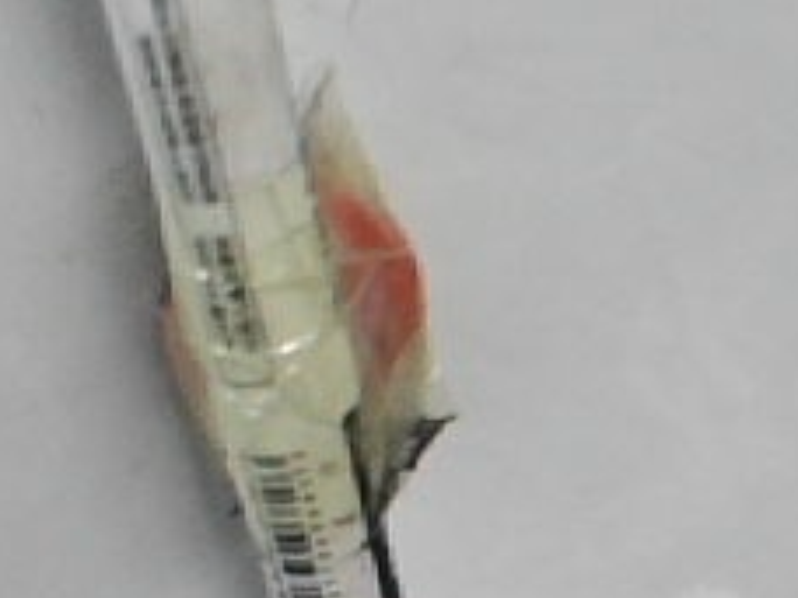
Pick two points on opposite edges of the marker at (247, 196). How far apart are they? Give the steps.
Physical size: about 1.5 cm
Opposite edges: (160, 216), (310, 182)
Size in the image = sqrt((310 - 160)^2 + (216 - 182)^2) = 154 px
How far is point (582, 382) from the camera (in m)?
0.223
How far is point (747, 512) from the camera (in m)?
0.243
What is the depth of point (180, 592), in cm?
21.2
